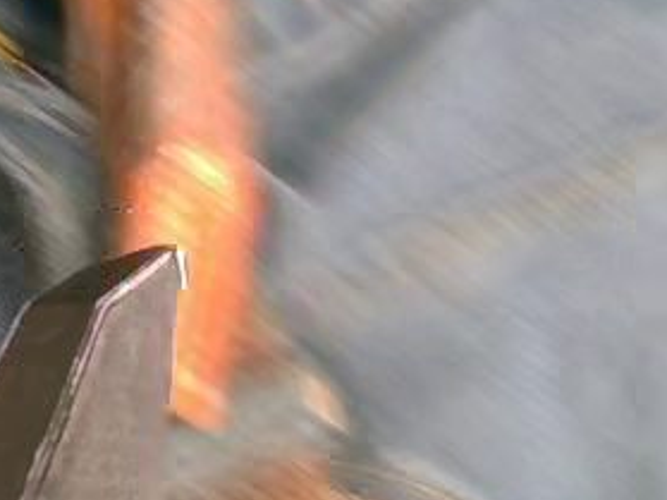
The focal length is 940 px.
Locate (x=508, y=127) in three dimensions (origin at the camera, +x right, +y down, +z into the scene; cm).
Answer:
(4.0, -2.8, 21.4)

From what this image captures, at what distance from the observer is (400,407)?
0.578ft

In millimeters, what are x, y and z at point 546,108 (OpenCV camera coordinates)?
(50, -33, 220)

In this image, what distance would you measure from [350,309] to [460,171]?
46 mm

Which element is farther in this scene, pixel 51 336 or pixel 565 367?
pixel 565 367

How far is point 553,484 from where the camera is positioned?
0.19 metres

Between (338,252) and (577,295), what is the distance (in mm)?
63

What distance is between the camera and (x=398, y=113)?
0.654 feet

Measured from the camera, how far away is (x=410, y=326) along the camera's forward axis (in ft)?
0.61

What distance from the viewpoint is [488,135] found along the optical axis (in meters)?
0.21

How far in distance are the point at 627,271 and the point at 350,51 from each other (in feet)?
0.27

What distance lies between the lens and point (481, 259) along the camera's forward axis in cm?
20.0

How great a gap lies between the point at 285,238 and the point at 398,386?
35mm

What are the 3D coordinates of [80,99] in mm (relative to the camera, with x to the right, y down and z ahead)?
(-40, -24, 147)

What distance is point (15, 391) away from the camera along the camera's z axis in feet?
0.23

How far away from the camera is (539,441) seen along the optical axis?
0.632ft

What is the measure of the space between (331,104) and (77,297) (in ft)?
0.39

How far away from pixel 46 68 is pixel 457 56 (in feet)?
0.32

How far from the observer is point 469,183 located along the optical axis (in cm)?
20.4

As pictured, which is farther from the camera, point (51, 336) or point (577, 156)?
point (577, 156)
